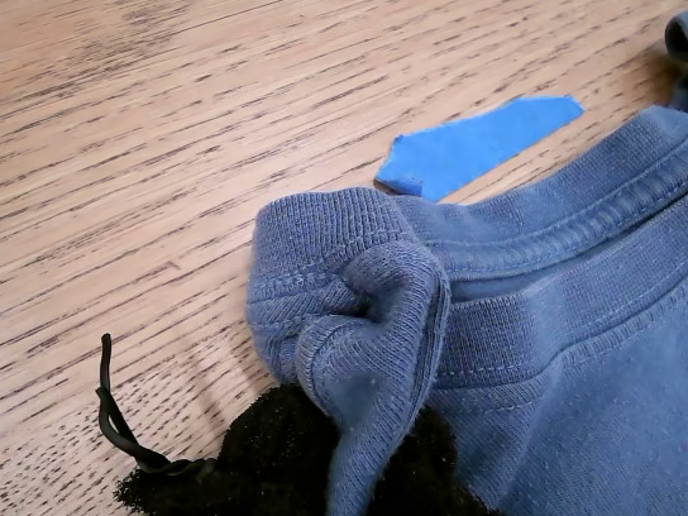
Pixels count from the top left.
depth at the point at column 392, row 68: 127 mm
the point at column 273, row 52 vs the point at column 30, row 467 nearer camera: the point at column 30, row 467
measured distance the point at column 30, row 467 to the point at column 60, row 239: 45 mm
sensor-to-point at column 60, row 239 distance: 94 mm
the point at column 627, row 294 depth (from camera): 103 mm
